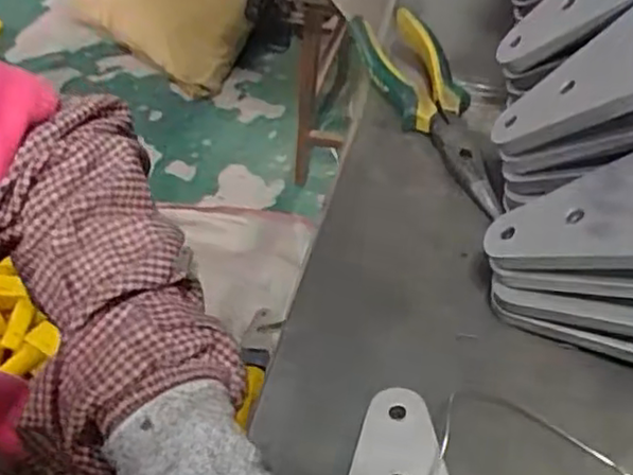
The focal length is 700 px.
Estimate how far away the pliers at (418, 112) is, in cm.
46.4
